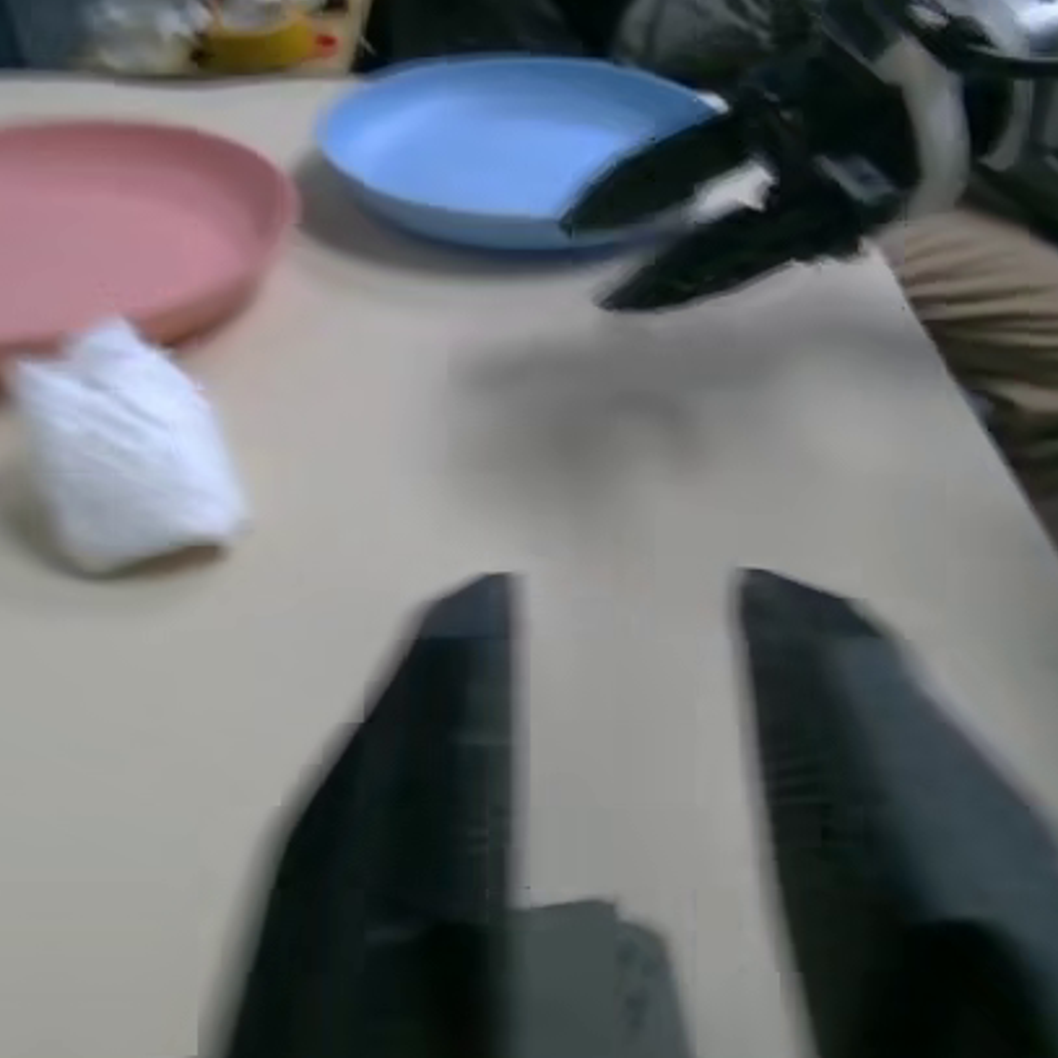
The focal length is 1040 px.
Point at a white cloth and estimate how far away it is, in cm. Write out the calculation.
Location: (133, 469)
Endpoints: (38, 480), (214, 416)
Apparent size = sqrt((214 - 38)**2 + (480 - 416)**2) = 187 px
Actual size ~ 4.8 cm
Depth = focal length * actual size / apparent size = 1040 * 4.8 / 187 = 26.7 cm
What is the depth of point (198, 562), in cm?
27.1
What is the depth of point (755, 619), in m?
0.091
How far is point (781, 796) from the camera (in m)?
0.082
